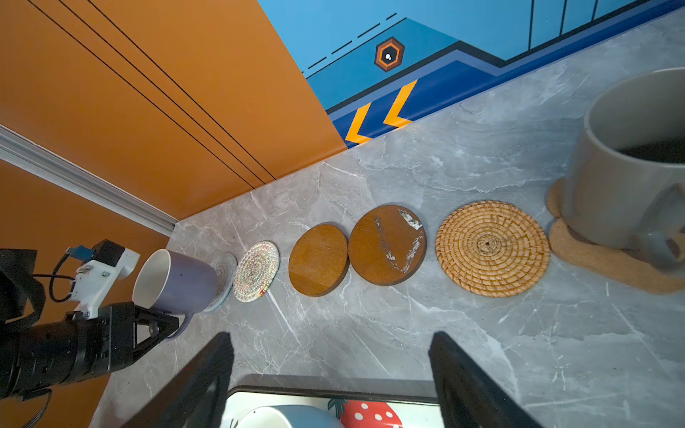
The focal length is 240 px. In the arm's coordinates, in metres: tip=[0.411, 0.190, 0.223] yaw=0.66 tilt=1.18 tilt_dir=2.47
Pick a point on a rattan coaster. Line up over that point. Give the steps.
Rattan coaster: at (491, 241)
Where the gripper would land: (437, 377)
Offset right in the image ≈ 0.090 m
Offset up in the image ≈ 0.115 m
Image right, in the arm's axes = (cos(yaw), sin(yaw)) = (cos(0.66), sin(0.66)) = (0.790, 0.613)
Image up, in the arm's axes = (-sin(yaw), cos(yaw)) = (-0.613, 0.790)
Move = offset right * image right + offset up * image up = 0.090 * (0.790, 0.613) + 0.115 * (-0.613, 0.790) = (0.001, 0.146) m
New position = tip + move = (0.411, 0.190) + (0.001, 0.146) = (0.412, 0.336) m
Length of the move = sqrt(0.001^2 + 0.146^2) = 0.146 m
Lined up already (within 0.02 m)? 0.146 >= 0.02, so no
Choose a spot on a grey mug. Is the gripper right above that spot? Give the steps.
Grey mug: at (177, 283)
Where the gripper would land: (437, 377)
Offset right in the image ≈ -0.334 m
Offset up in the image ≈ 0.123 m
Image right, in the arm's axes = (cos(yaw), sin(yaw)) = (cos(0.66), sin(0.66)) = (0.790, 0.613)
Image up, in the arm's axes = (-sin(yaw), cos(yaw)) = (-0.613, 0.790)
Move = offset right * image right + offset up * image up = -0.334 * (0.790, 0.613) + 0.123 * (-0.613, 0.790) = (-0.339, -0.108) m
New position = tip + move = (0.411, 0.190) + (-0.339, -0.108) = (0.072, 0.082) m
Length of the move = sqrt((-0.339)^2 + (-0.108)^2) = 0.356 m
Lined up (within 0.02 m)? 0.356 >= 0.02, so no
